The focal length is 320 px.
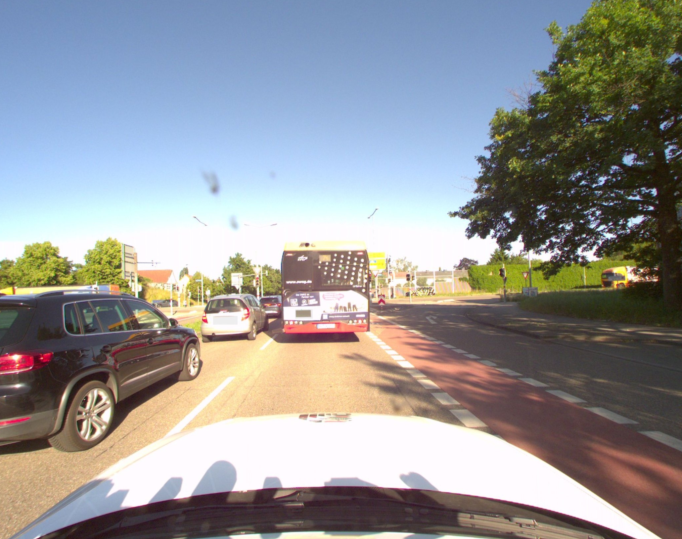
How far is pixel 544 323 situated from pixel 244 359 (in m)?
11.3

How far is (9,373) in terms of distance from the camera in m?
2.59

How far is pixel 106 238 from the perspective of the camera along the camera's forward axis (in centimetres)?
5534

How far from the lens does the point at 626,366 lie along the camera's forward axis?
662 cm

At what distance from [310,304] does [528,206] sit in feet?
39.0

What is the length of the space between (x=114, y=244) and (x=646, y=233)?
67.9 m

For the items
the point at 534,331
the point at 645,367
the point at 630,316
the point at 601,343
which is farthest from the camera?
the point at 630,316

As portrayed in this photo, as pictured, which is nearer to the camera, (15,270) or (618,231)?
(618,231)

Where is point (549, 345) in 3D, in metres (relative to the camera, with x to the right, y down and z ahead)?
(5.62, 2.07, 8.98)

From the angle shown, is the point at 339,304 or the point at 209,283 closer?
the point at 339,304

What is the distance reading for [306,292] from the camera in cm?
913

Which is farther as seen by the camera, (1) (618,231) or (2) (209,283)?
(2) (209,283)

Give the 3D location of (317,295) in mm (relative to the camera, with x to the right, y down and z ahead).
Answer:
(-700, 747, 9267)

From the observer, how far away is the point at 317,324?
9.14 metres

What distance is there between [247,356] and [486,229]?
1175 centimetres

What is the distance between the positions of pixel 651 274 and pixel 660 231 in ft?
12.3

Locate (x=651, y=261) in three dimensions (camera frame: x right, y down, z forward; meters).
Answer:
(15.25, -0.32, 16.97)

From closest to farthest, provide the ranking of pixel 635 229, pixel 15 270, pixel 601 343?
pixel 601 343
pixel 635 229
pixel 15 270

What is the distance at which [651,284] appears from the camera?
578 inches

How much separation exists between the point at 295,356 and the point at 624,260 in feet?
59.2

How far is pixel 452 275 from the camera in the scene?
6697 cm

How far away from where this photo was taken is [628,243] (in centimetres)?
1672

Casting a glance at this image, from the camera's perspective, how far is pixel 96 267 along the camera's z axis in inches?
2002
